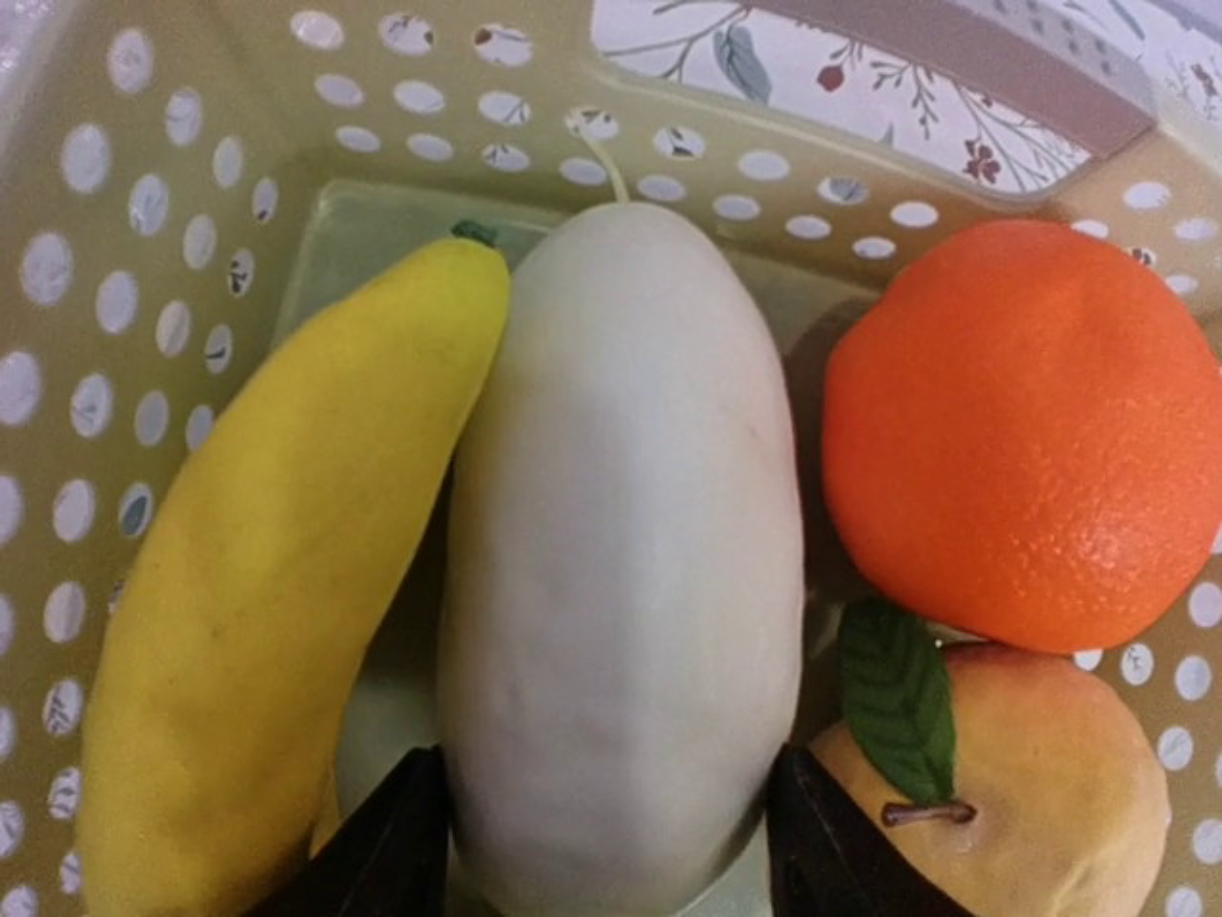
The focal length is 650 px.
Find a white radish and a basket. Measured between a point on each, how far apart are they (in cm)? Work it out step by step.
White radish: pixel (621, 574), depth ≈ 7.5 cm
Basket: pixel (113, 230), depth ≈ 6.9 cm
Offset in the image plane ≈ 8.3 cm
Depth offset = 7.5 − 6.9 = 0.6 cm
Straight-line distance = √(offset in the image plane² + depth offset²) = √(8.3² + 0.6²) = 8.3 cm
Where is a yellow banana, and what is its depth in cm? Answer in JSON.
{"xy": [270, 612], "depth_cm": 6.0}
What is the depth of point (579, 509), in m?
0.08
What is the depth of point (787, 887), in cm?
7.9
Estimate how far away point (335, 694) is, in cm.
6.7
